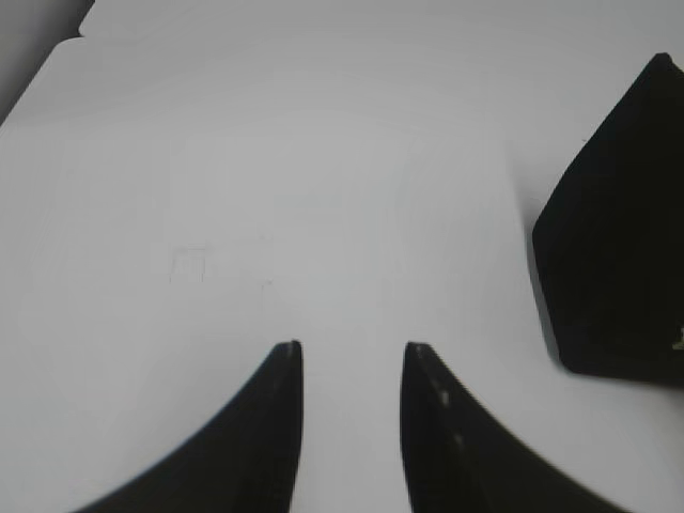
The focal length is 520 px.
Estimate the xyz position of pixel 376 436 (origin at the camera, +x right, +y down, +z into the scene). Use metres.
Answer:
(0.023, 0.143, 0.387)

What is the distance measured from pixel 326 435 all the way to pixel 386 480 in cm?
5.2

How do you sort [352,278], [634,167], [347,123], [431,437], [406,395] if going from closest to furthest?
[431,437] → [406,395] → [634,167] → [352,278] → [347,123]

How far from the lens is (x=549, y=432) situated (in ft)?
1.299

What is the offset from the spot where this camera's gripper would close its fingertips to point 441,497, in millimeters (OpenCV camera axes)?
(13, 7, -39)

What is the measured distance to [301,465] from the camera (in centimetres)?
37.1

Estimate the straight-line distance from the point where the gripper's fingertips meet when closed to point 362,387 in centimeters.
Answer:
30.6

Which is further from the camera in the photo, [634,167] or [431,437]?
[634,167]

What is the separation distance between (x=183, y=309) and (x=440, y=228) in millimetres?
263

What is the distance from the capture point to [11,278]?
0.471m

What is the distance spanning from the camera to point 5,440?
1.226 ft

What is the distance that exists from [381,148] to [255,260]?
0.726 feet

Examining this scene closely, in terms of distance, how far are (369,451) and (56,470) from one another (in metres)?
0.216

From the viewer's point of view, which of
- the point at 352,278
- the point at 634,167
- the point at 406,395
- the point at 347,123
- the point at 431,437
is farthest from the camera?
the point at 347,123

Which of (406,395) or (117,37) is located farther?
(117,37)

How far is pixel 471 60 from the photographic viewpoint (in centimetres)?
77.1

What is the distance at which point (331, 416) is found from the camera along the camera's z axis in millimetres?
398

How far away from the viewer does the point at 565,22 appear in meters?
0.869

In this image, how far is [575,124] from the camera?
26.57 inches

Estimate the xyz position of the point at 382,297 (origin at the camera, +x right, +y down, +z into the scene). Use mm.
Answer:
(34, 51, 475)

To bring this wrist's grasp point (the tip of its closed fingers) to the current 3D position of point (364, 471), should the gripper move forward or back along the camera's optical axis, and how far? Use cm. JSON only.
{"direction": "forward", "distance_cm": 25.0}

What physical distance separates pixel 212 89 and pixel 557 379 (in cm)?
53.7

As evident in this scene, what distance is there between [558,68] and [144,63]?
1.921ft

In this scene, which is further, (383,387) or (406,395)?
(383,387)

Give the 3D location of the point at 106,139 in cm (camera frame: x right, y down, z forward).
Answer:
(-27.6, -11.8, 61.1)

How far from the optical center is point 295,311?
1.511 ft

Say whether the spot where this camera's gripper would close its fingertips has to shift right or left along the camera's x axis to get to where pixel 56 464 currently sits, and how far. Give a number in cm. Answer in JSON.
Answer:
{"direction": "left", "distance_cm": 20.1}
